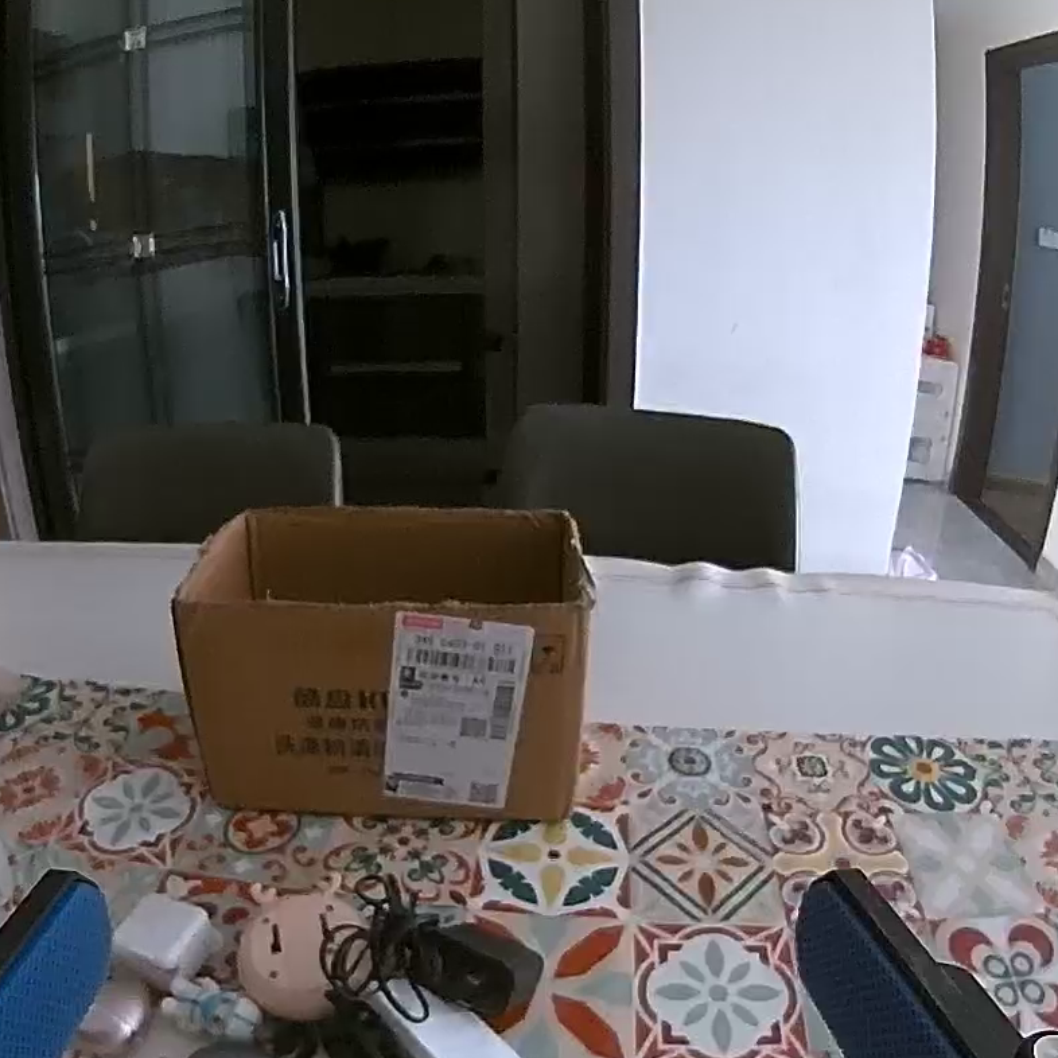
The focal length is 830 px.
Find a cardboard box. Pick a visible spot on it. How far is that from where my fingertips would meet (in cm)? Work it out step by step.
Where the fingertips would meet: pixel (458, 867), depth ≈ 12.9 cm
Cardboard box: pixel (376, 662), depth ≈ 45.6 cm
Ahead = object depth - fingertip depth = 45.6 - 12.9 = 32.7 cm
Right of the fingertips ≈ -4.3 cm
Down from the fingertips ≈ -2.3 cm
Straight-line distance = √(ahead² + right² + down²) = √(32.7² + (-4.3)² + (-2.3)²) = 33.1 cm
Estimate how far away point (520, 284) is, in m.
1.717
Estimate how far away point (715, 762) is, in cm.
56.1
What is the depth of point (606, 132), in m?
1.358
